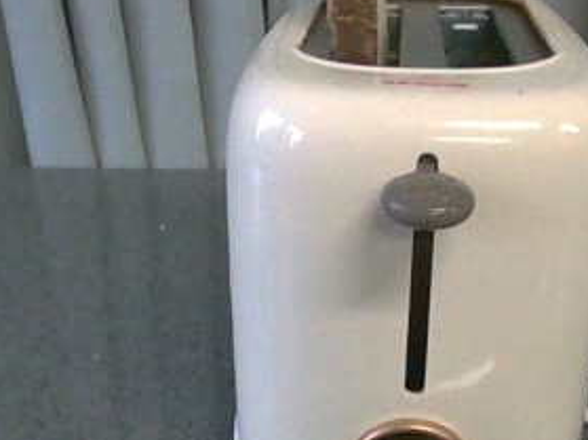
<question>I'm checking: the toaster at pixel column 428, row 285 further than 10 cm from the camera?</question>
<answer>yep</answer>
<question>Quick one: depth of point column 542, row 38?</question>
<answer>31.0 cm</answer>
<question>Please report how much more distance separates the camera from point column 93, row 205 than from point column 502, row 392.</question>
<answer>33.7 cm</answer>
<question>From this vantage point, how far off is point column 471, row 337?</question>
<answer>25.1 cm</answer>
<question>Now determine: point column 401, row 137 or point column 523, row 51, which is farther from the camera?</question>
<answer>point column 523, row 51</answer>
<question>Please compute the straight-line distance between the toaster at pixel column 428, row 285 and point column 471, row 337.</question>
<answer>2.4 cm</answer>
